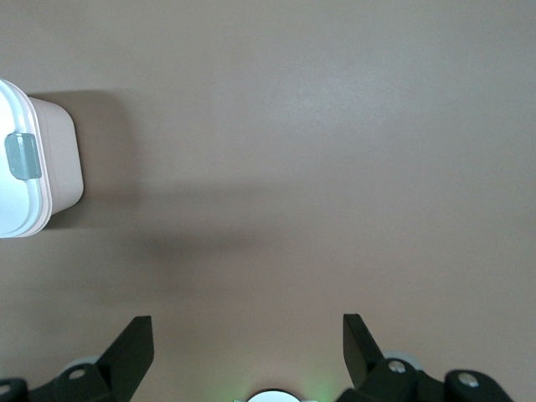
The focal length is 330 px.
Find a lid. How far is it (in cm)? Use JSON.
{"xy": [25, 192], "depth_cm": 46.9}
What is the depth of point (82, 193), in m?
0.625
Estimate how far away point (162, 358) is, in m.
0.697
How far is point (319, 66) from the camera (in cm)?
56.4
